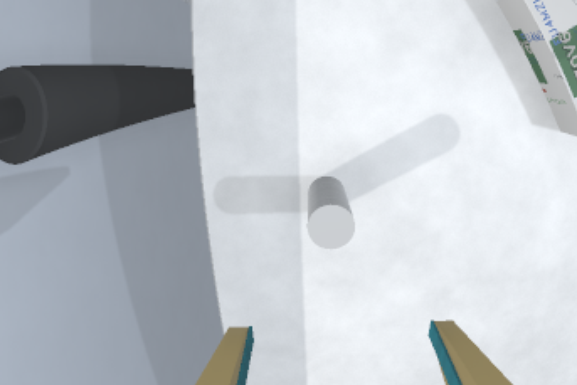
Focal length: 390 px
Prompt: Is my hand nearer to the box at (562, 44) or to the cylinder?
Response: the cylinder

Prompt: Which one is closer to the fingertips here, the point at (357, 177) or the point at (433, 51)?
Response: the point at (357, 177)

